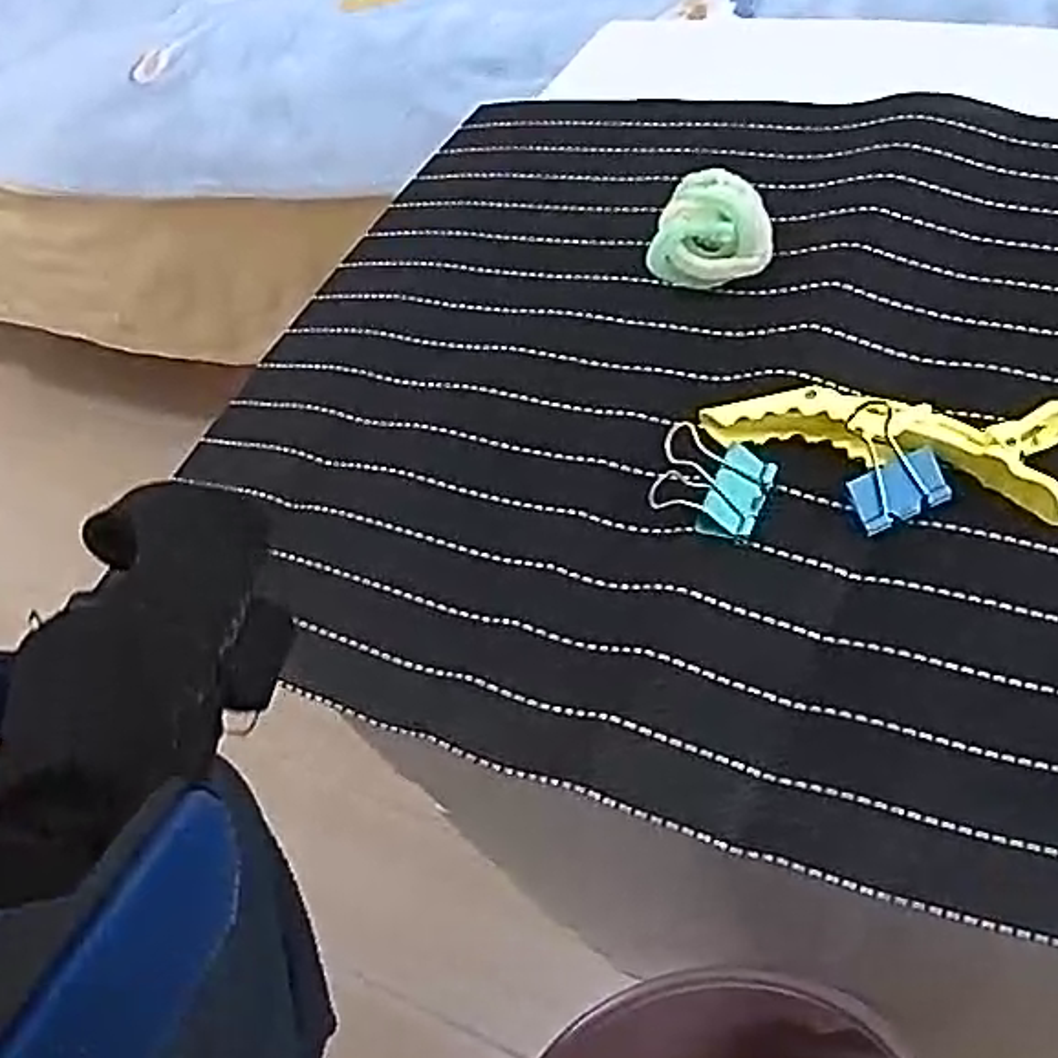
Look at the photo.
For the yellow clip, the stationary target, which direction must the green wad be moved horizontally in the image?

Right.

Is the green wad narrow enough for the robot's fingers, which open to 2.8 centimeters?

No.

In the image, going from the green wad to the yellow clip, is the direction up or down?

Down.

